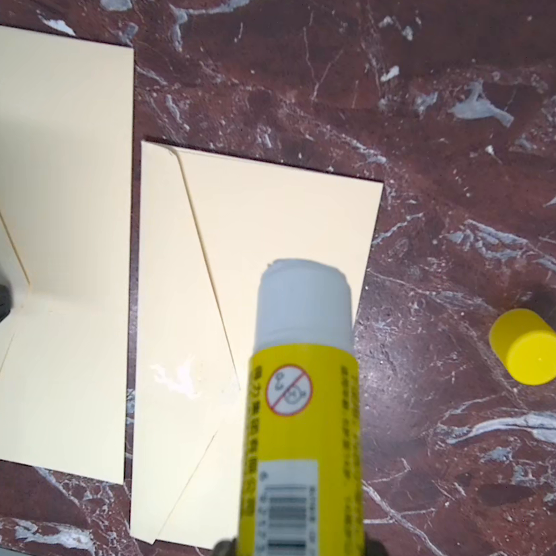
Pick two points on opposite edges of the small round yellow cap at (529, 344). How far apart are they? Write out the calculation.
Actual span ≈ 2.5 cm
Edges: (506, 368), (549, 325)
Apparent span = √((549 − 506)² + (368 − 325)²) = 61 px
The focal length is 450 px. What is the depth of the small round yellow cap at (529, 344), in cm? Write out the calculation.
Distance from the camera = focal length × actual span ÷ apparent span = 450 × 2.5 ÷ 61 = 18.4 cm
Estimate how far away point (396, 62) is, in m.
0.188
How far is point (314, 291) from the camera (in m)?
0.098
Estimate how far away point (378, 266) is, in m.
0.216
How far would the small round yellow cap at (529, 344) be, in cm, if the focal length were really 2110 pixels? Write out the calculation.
Distance from the camera = focal length × actual span ÷ apparent span = 2110 × 2.5 ÷ 61 = 86.5 cm
